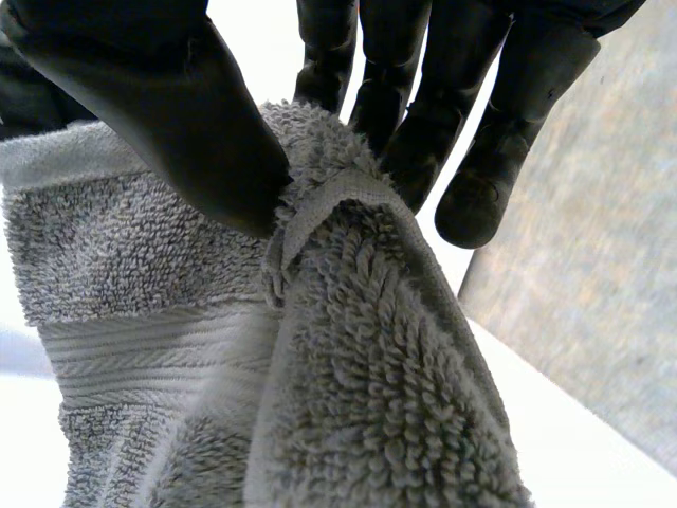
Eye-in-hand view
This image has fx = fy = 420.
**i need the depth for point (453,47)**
around 4.5 in

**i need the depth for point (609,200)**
around 24.0 in

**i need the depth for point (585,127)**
around 26.2 in

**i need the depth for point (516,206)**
around 30.5 in

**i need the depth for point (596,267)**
around 24.1 in

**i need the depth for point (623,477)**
around 17.4 in

